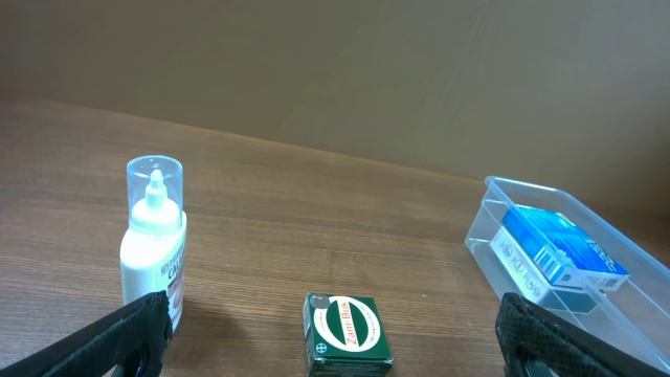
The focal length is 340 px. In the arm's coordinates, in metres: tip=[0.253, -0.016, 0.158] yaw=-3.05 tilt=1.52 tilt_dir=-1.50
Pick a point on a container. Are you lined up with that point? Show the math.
Container: pixel (618, 320)
Where the gripper would land if lowered straight down: below the image
Offset right in the image ≈ 0.253 m
Offset up in the image ≈ 0.114 m
Image right, in the arm's axes = (cos(yaw), sin(yaw)) = (cos(-3.05), sin(-3.05)) = (-0.996, -0.091)
Image up, in the arm's axes = (-sin(yaw), cos(yaw)) = (0.091, -0.996)
Move = offset right × image right + offset up × image up = 0.253 × (-0.996, -0.091) + 0.114 × (0.091, -0.996) = (-0.242, -0.137) m
Goal = tip + move = (0.253, -0.016) + (-0.242, -0.137) = (0.011, -0.153) m
Length of the move = √((-0.242)² + (-0.137)²) = 0.278 m
Lined up (within 0.02 m)? 0.278 ≥ 0.02, so no
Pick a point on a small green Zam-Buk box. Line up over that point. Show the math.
Small green Zam-Buk box: pixel (345, 336)
Where the gripper would land if lowered straight down: below the image
Offset right in the image ≈ 0.045 m
Offset up in the image ≈ 0.104 m
Image right, in the arm's axes = (cos(yaw), sin(yaw)) = (cos(-3.05), sin(-3.05)) = (-0.996, -0.091)
Image up, in the arm's axes = (-sin(yaw), cos(yaw)) = (0.091, -0.996)
Move = offset right × image right + offset up × image up = 0.045 × (-0.996, -0.091) + 0.104 × (0.091, -0.996) = (-0.035, -0.108) m
Goal = tip + move = (0.253, -0.016) + (-0.035, -0.108) = (0.218, -0.124) m
Length of the move = √((-0.035)² + (-0.108)²) = 0.114 m
Lined up before moving (within 0.02 m)? 0.114 ≥ 0.02, so no
